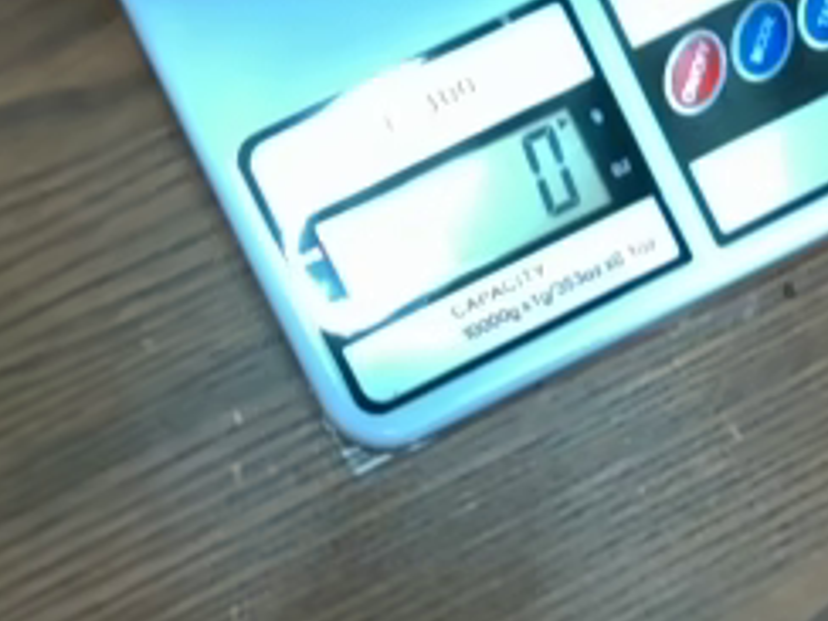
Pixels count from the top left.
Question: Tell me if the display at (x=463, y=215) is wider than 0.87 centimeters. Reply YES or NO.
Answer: YES.

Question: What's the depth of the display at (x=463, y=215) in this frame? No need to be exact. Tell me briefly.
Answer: 20 centimeters from the camera.

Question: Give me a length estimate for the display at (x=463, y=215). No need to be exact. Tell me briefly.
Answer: That's around 6 centimeters.

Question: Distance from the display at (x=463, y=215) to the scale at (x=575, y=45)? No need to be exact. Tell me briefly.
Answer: About 4 centimeters apart.

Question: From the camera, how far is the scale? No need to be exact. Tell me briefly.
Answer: The camera is 20 centimeters from the scale.

